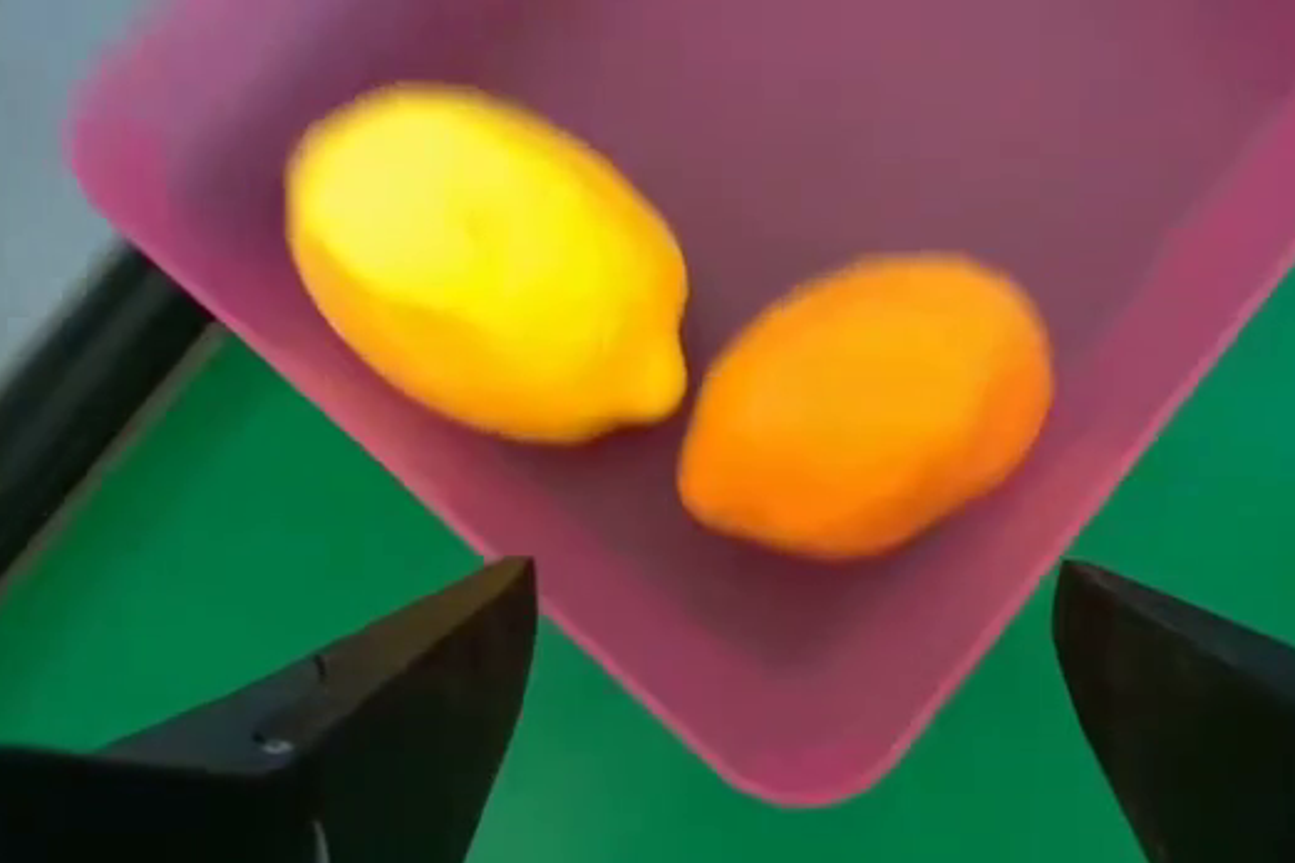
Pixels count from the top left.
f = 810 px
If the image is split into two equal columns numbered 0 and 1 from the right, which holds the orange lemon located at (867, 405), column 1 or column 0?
column 0
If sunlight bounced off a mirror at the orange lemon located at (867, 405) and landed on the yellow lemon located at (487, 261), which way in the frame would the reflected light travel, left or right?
left
